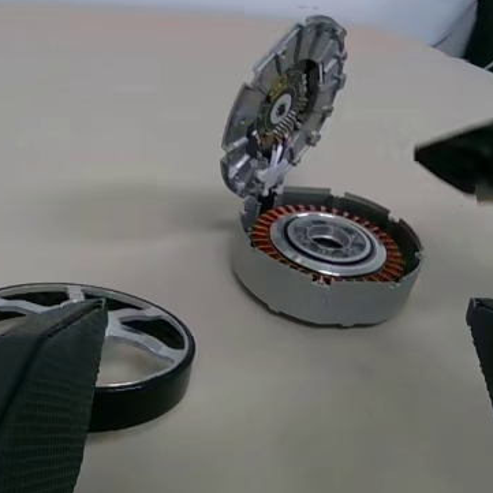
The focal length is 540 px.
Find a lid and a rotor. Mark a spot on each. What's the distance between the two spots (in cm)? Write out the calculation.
Lid: at (286, 105), depth: about 25.9 cm
Rotor: at (139, 404), depth: about 17.1 cm
Offset across the image: about 13.3 cm
Depth offset = 25.9 - 17.1 = 8.8 cm
Total distance = sqrt(offset across the image^2 + depth offset^2) = sqrt(13.3^2 + 8.8^2) = 15.9 cm
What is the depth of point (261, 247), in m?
0.258
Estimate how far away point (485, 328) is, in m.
0.096
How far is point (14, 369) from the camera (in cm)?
7.0
